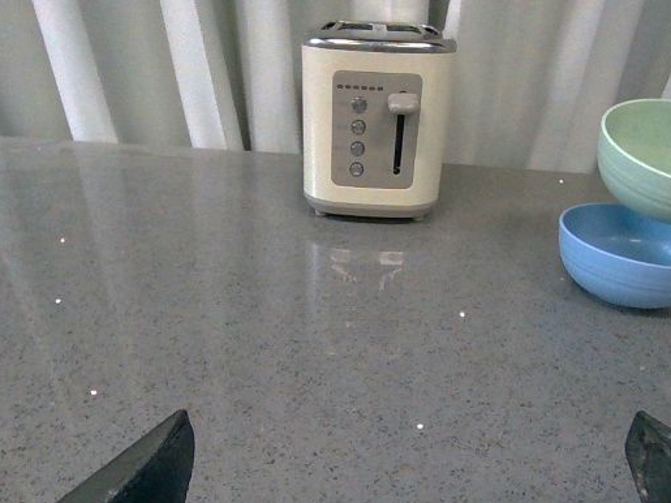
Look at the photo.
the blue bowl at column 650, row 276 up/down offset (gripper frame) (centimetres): down 9.9
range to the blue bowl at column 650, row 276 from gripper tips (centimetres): 36.8
